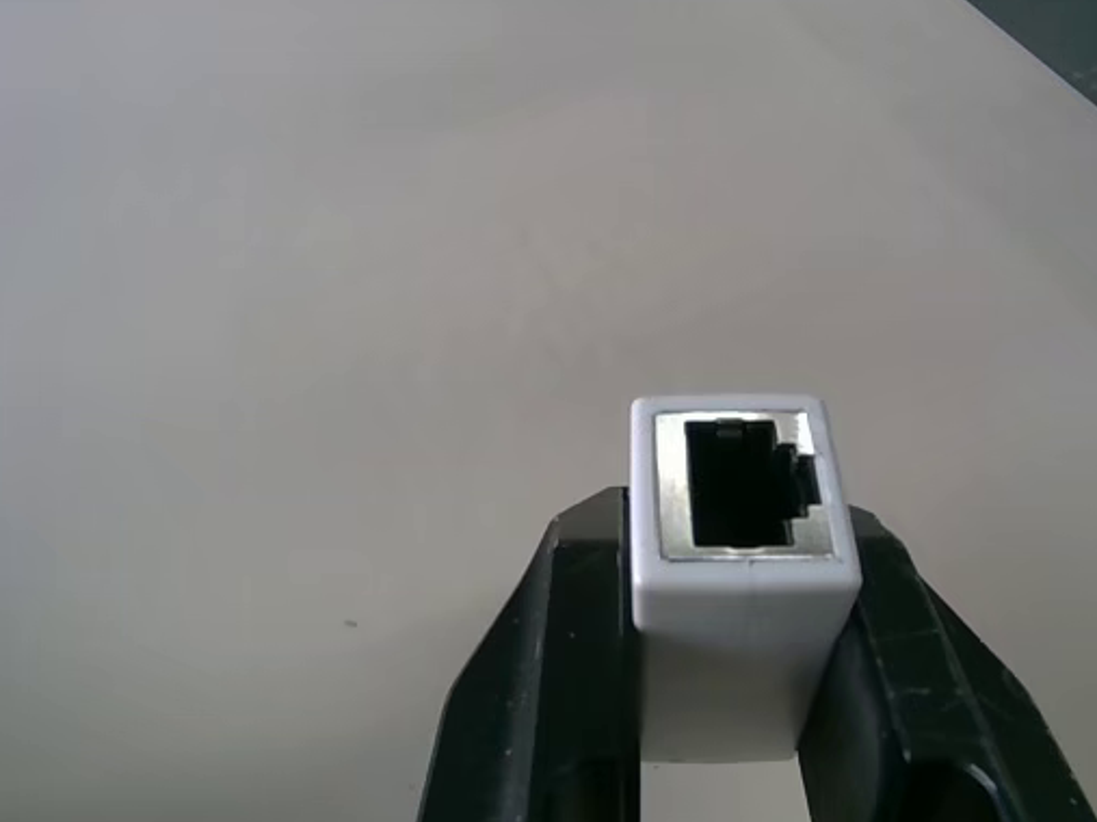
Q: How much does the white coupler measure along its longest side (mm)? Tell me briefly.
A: around 35 mm
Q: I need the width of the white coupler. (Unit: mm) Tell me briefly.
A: Something like 18 mm.
